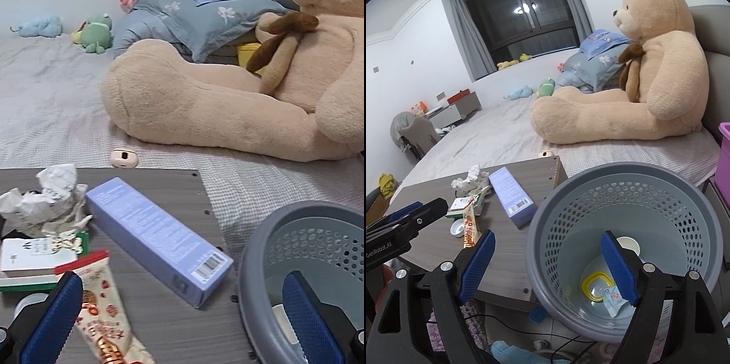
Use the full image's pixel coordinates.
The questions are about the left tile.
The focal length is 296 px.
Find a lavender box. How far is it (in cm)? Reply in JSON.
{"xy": [157, 239], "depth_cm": 25.2}
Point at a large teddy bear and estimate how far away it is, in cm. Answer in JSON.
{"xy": [277, 68], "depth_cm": 67.6}
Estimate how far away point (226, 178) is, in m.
0.580
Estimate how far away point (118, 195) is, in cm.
28.4
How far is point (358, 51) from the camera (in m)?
0.475
